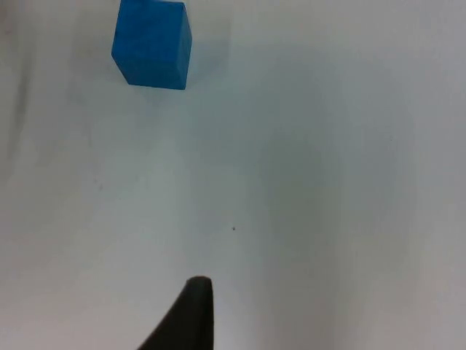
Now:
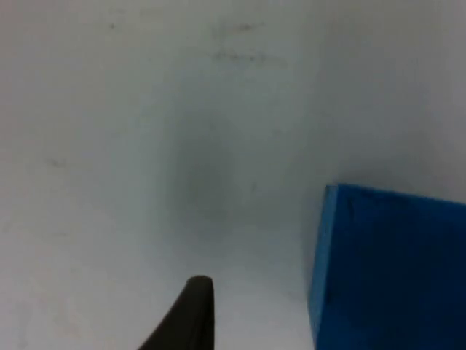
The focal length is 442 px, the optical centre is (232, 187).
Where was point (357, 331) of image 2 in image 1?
[126, 46]
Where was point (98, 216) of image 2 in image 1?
[27, 55]
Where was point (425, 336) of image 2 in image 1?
[151, 47]
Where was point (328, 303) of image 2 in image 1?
[116, 38]
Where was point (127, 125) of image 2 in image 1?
[44, 16]
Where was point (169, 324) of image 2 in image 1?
on the gripper
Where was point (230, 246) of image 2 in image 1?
[92, 63]
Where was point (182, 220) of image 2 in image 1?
[69, 54]
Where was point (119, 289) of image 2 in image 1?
[37, 85]
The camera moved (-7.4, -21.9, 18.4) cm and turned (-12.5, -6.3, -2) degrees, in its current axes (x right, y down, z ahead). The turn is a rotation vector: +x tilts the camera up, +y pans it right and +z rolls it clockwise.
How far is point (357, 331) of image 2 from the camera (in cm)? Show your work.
Same point in image 1: (126, 46)
Lens distortion: small
Corrected for the turn = (126, 46) rotated by (12.5, 6.3, 2) degrees = (175, -69)
Disparity in y = -69 - 331 = -400 px
Pixels from centre = -69 - 187 = -256 px
Depth = (focal length * move down - pixels from centre * move ahead) / disparity = (442 * (-21.9) - (-256) * 18.4) / (-400) = (-9679.8 - (-4710.4)) / (-400) = -4969.4 / (-400) = 12.4 cm
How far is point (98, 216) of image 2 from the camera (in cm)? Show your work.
Same point in image 1: (27, 55)
Lens distortion: small
Corrected for the turn = (27, 55) rotated by (12.5, 6.3, 2) degrees = (74, -57)
Disparity in y = -57 - 216 = -273 px
Pixels from centre = -57 - 187 = -244 px
Depth = (focal length * move down - pixels from centre * move ahead) / disparity = (442 * (-21.9) - (-244) * 18.4) / (-273) = (-9679.8 - (-4489.6)) / (-273) = -5190.2 / (-273) = 19.0 cm
